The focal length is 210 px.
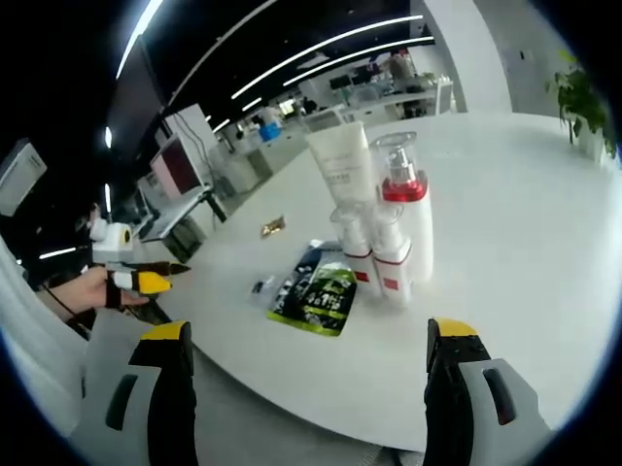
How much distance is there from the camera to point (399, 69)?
2559 millimetres

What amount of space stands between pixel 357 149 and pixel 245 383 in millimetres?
282

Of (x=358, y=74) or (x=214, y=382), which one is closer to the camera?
(x=214, y=382)

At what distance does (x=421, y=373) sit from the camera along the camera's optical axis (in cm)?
13.6

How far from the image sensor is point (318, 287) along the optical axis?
0.915 ft

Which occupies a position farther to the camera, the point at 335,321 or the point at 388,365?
the point at 335,321

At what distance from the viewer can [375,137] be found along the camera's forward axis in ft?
2.597

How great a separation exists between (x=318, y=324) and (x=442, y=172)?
0.402 metres

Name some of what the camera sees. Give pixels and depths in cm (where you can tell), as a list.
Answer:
- white table [505, 243]
- green-black sachet [326, 296]: 26.0 cm
- white tube [342, 160]: 16.8 cm

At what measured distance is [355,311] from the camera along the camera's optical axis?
0.745 feet

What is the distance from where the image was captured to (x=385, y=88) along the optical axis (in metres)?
2.856

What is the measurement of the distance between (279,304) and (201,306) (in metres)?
0.196

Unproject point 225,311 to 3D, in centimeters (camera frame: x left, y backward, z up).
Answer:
(14.4, -32.3, -13.6)

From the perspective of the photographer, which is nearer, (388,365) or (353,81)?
(388,365)

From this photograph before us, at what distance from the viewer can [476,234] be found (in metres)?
0.218

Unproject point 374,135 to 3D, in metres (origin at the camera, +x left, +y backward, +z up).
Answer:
(-0.302, -0.827, 0.448)

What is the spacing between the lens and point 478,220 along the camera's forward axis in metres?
0.232

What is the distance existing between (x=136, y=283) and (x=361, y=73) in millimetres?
4807
